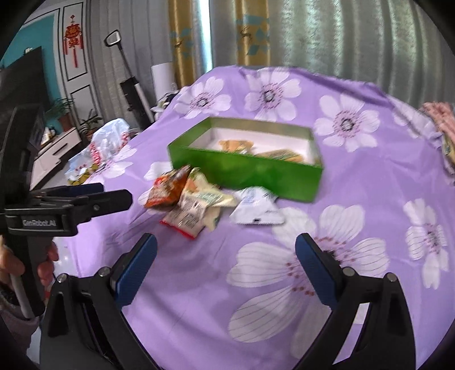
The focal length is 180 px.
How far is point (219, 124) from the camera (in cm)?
44.2
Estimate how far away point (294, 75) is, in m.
0.50
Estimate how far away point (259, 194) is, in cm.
24.1
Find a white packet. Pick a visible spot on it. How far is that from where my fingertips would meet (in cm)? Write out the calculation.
Where the fingertips would meet: pixel (229, 234), depth ~ 12.9 cm
White packet: pixel (256, 211), depth ~ 23.5 cm
Forward = object depth - fingertip depth = 23.5 - 12.9 = 10.6 cm
Right of the fingertips ~ 3.7 cm
Down from the fingertips ~ -0.2 cm
Total distance = sqrt(forward**2 + right**2 + down**2) = sqrt(10.6**2 + 3.7**2 + (-0.2)**2) = 11.2 cm
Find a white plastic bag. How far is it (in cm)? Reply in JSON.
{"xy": [108, 139], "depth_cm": 69.2}
